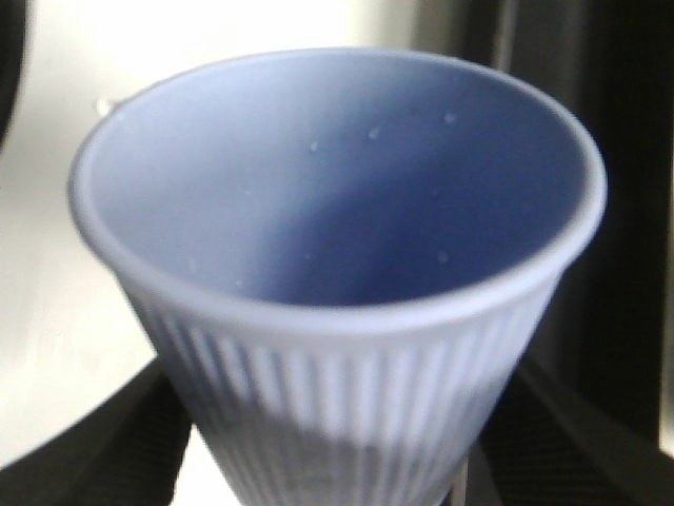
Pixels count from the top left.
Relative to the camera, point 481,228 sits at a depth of 109 mm.
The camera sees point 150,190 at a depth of 94 mm.
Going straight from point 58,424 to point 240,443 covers 343 mm.
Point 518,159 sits 97 mm from the camera.
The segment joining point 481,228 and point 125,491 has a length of 80 mm.
